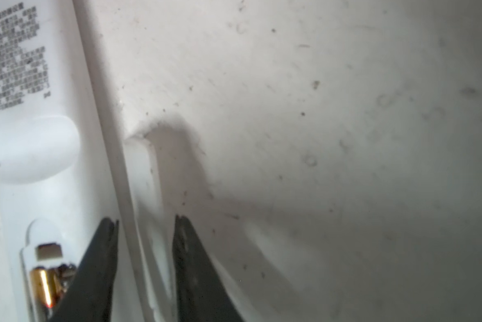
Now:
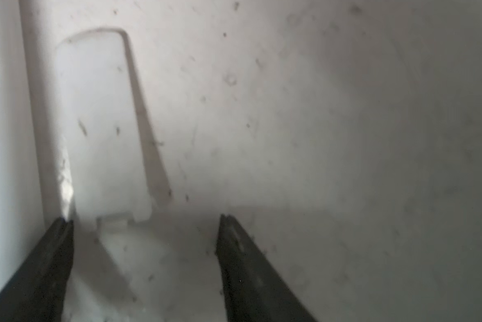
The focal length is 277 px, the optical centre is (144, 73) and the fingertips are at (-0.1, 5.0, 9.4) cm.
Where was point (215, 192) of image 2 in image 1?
[294, 274]
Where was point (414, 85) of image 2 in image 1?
out of view
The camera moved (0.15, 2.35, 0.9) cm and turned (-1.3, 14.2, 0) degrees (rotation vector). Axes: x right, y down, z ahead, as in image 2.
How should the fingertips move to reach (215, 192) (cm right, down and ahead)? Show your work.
In image 1: (294, 274)
Lens distortion: small
Without the rotation = (294, 274) rotated by (1.3, -14.2, 0) degrees = (213, 247)
Parallax in y = 247 - 192 = 55 px
Pixels from centre = 247 - 73 = 174 px
Depth = (focal length * move down - pixels from centre * move ahead) / parallax = (277 * 2.35 - 174 * 0.9) / 55 = (650.95 - 156.6) / 55 = 494.35 / 55 = 9.0 cm
Right of the camera ~ 2.3 cm
Down from the camera ~ 3.6 cm
From the fingertips = (right, down, depth) - fingertips = (2.3, 3.6, 9.0) - (-0.1, 5.0, 9.4) = (2.4, -1.4, -0.4) cm
Is that point where the fingertips would close? maybe
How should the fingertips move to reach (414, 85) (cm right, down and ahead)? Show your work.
In image 1: out of view, so can't triangulate
Depth ~ 9.5 cm
Right of the camera = (x - centre x) * depth / focal length = (414 - 144) * 9.5 / 277 = 9.3 cm
Down from the camera = (y - centre y) * depth / focal length = (85 - 73) * 9.5 / 277 = 0.4 cm
From the fingertips = (right, down, depth) - fingertips = (9.3, 0.4, 9.5) - (-0.1, 5.0, 9.4) = (9.4, -4.6, 0.1) cm
Is that point where the fingertips would close? no
